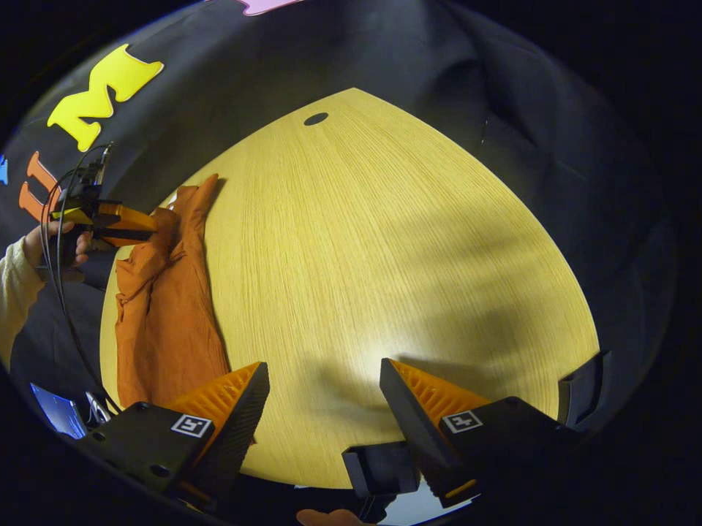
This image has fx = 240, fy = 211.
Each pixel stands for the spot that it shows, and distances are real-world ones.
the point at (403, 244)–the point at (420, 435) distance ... 0.165 m
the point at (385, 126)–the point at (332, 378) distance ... 0.363 m
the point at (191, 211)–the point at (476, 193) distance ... 0.431 m
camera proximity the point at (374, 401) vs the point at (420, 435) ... The point at (420, 435)
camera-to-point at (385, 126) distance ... 0.290 m
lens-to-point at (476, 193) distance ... 0.192 m
